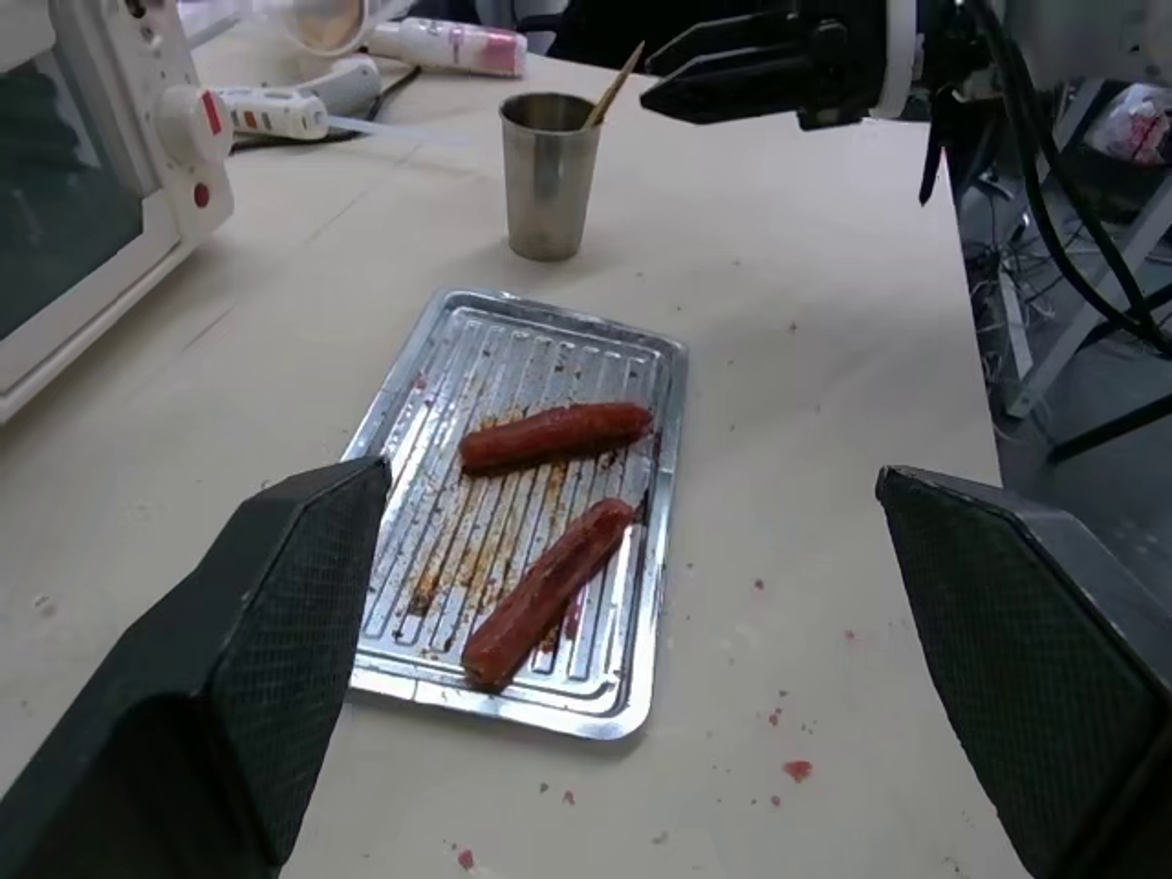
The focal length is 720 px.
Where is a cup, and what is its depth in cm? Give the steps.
Location: (552, 154)
Opposite edges: (550, 94), (550, 260)
Span in the image = 260 − 94 = 166 px
True span ≈ 9.8 cm
Distance from the camera = focal length × true span / span in the image = 720 × 9.8 / 166 = 42.5 cm
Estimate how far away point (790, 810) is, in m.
0.22
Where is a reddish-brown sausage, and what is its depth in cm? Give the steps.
Location: (531, 608)
Opposite edges: (473, 678), (622, 502)
Span in the image = √((622 − 473)² + (678 − 502)²) = 231 px
True span ≈ 9.0 cm
Distance from the camera = focal length × true span / span in the image = 720 × 9.0 / 231 = 28.1 cm
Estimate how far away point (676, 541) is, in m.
0.30
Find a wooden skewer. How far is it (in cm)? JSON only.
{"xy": [596, 118], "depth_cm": 39.7}
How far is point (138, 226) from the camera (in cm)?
35.2
